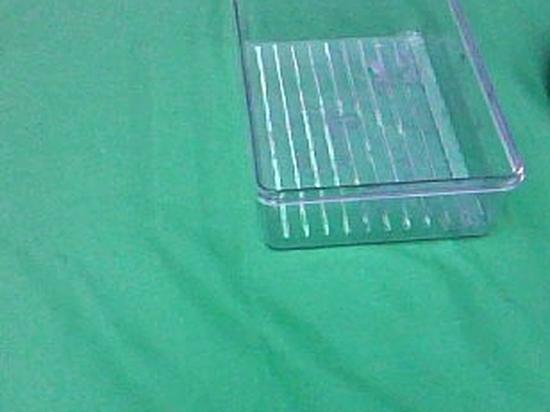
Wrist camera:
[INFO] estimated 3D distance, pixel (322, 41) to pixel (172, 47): 9.7 centimetres
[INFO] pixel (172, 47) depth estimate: 56.9 centimetres
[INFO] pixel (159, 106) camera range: 53.1 centimetres
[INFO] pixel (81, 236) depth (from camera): 46.2 centimetres
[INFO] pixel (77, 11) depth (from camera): 58.9 centimetres
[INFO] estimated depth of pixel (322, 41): 57.6 centimetres
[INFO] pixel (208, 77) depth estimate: 55.0 centimetres
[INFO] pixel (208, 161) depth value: 50.2 centimetres
